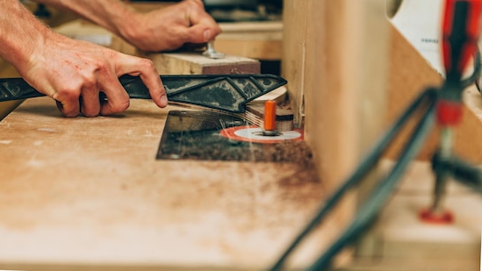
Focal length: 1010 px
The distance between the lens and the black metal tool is 1151 mm.
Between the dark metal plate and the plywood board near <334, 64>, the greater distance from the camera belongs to the dark metal plate.
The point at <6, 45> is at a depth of 1103 mm.
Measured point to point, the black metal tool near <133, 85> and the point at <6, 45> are 150 mm apart.
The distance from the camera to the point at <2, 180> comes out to 918 mm.
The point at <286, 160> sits 982 mm from the camera.
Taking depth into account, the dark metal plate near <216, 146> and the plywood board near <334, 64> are 200 mm apart.
